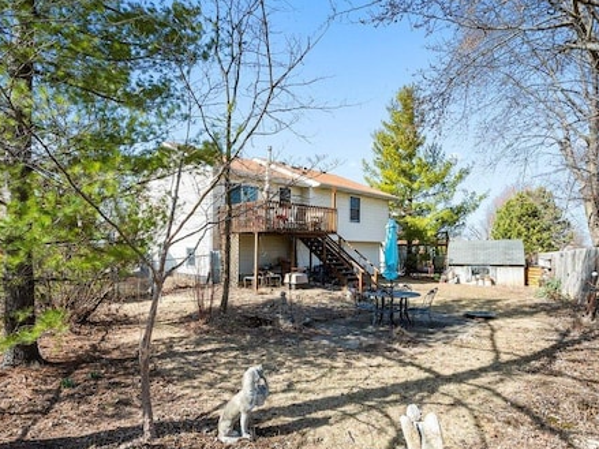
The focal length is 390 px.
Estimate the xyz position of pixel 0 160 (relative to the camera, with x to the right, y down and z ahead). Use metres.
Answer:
(-2.95, -0.62, 3.85)

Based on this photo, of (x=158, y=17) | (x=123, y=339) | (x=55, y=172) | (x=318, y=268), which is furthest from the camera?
(x=318, y=268)

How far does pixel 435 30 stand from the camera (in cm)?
383

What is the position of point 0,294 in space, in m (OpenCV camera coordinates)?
(-3.21, 0.76, 4.10)

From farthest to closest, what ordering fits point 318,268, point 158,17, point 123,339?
point 318,268 → point 123,339 → point 158,17

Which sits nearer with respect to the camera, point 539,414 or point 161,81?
point 539,414

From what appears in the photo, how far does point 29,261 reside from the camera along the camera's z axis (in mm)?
3995

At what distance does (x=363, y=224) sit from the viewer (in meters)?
21.4

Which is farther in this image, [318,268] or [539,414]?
[318,268]

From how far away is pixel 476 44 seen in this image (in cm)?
397

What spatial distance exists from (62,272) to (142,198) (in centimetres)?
131

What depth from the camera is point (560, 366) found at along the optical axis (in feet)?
19.9

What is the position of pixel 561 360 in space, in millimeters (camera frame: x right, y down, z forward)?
(4302, 2262, 6374)

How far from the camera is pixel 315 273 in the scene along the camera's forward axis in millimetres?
17641

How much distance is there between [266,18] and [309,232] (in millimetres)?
11976

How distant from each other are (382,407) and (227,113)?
3699mm

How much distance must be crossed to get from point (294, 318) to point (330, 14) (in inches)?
267

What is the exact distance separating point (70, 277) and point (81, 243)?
1.01 m

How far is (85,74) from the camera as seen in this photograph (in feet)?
15.5

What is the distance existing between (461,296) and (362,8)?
541 inches

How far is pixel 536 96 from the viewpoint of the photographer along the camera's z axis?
15.1 feet

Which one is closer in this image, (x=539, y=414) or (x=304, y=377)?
(x=539, y=414)

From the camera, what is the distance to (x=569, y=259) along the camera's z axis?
14378 mm
